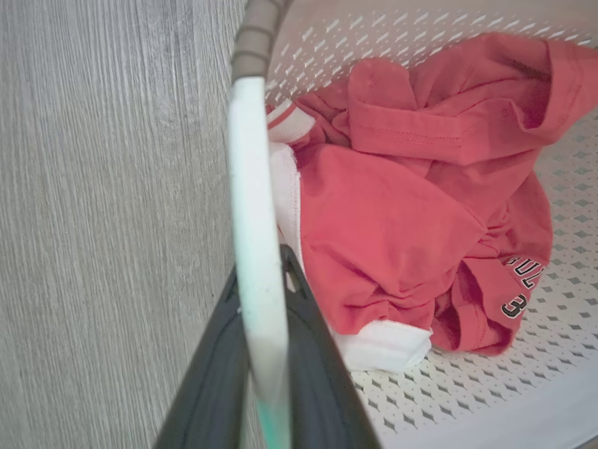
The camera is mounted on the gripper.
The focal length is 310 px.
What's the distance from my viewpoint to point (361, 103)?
Looks like 19.3 centimetres.
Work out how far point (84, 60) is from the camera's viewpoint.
19.9 centimetres from the camera.
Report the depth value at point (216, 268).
23.7 centimetres.
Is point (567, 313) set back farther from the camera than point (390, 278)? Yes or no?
Yes.
